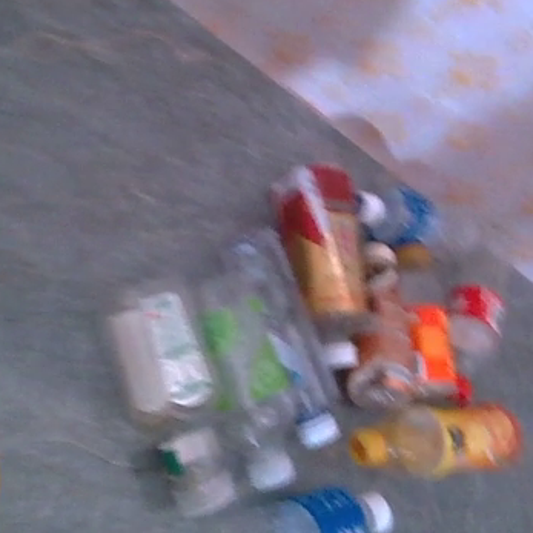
How much up-down offset separates the blue label at [337, 512] from the TCP's approach line in the tool frame?
=> Down 32.5 centimetres
Would you say the blue label at [337, 512] is left or right of the gripper?
=> Right
Looking at this photo, what's the depth of the blue label at [337, 512]?
=> 45.1 centimetres
